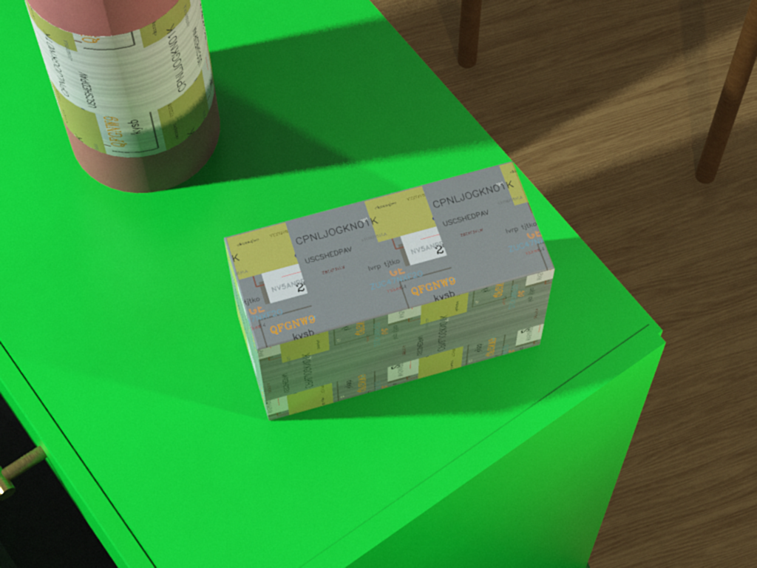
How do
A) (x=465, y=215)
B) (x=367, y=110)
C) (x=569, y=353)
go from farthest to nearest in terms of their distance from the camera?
(x=367, y=110)
(x=569, y=353)
(x=465, y=215)

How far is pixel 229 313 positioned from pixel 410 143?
150 millimetres

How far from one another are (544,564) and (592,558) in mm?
941

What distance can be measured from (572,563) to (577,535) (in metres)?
0.07

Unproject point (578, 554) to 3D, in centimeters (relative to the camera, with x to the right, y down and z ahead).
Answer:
(14.6, 19.8, 123.4)

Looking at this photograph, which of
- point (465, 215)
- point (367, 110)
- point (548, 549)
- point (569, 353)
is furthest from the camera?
point (548, 549)

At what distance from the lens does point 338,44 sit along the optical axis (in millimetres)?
1014

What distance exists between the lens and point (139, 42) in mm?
841

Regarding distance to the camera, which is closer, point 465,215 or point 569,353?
point 465,215

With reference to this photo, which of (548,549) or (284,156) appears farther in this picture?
(548,549)

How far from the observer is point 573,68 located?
243.1cm

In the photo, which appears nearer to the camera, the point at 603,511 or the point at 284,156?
the point at 284,156

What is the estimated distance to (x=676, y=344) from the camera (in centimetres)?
223.4

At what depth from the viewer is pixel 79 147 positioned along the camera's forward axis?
3.115 ft

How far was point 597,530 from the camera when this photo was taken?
47.68 inches

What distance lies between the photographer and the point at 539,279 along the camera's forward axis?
2.782 ft

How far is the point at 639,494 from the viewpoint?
2.14 m

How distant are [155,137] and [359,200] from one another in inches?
4.89

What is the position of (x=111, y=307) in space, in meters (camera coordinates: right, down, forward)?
(-0.148, 0.013, 0.936)

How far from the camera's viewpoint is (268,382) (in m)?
0.86

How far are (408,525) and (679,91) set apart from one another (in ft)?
5.37

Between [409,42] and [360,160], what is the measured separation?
1502mm

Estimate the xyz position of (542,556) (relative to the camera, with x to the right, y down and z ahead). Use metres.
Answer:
(0.113, 0.188, 1.160)
